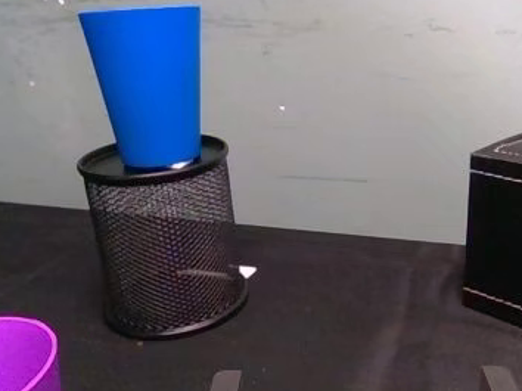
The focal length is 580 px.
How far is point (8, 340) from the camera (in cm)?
20.3
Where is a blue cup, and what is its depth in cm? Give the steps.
Pixel: (145, 47)
Edge pixels: (102, 91), (198, 85)
Apparent size = √((198 − 102)² + (91 − 85)²) = 96 px
Physical size ≈ 5.0 cm
Depth = focal length × physical size / apparent size = 580 × 5.0 / 96 = 30.2 cm
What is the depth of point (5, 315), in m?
0.367
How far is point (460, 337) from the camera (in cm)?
32.0
